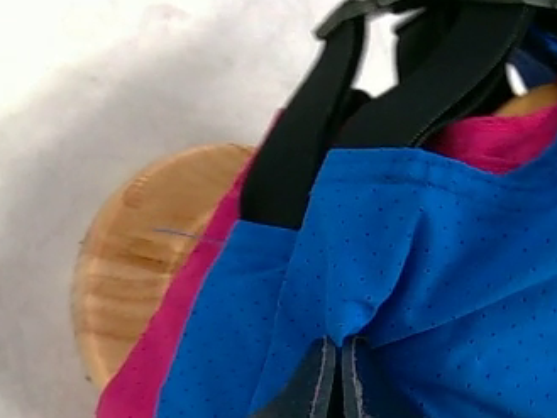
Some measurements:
- Pixel [229, 391] or pixel [220, 97]: which one is nearer the camera?
- pixel [229, 391]
- Pixel [222, 102] or pixel [488, 332]: which one is nearer the camera?
- pixel [488, 332]
- Pixel [36, 200] or pixel [342, 357]: which one is nearer the camera?
- pixel [342, 357]
- distance from camera to pixel [408, 193]? Roughly is fine.
- 14 cm
- I'd like to know the distance between pixel [342, 357] and pixel [36, 200]. Roughly is fine.
- 21 cm
